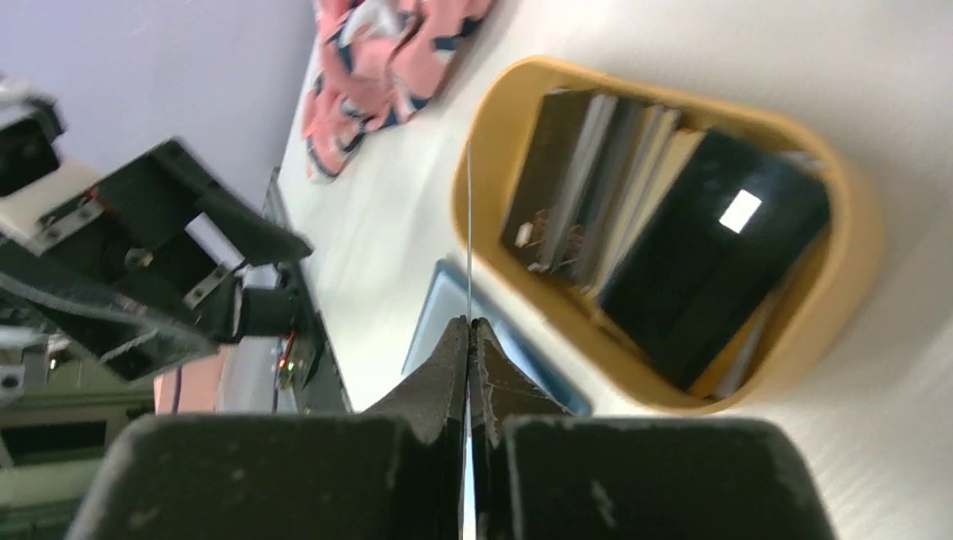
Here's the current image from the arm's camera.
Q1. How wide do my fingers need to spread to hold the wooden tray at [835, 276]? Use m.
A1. 0.104 metres

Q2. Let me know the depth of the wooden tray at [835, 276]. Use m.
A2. 0.128 metres

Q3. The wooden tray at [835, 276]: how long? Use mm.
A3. 184 millimetres

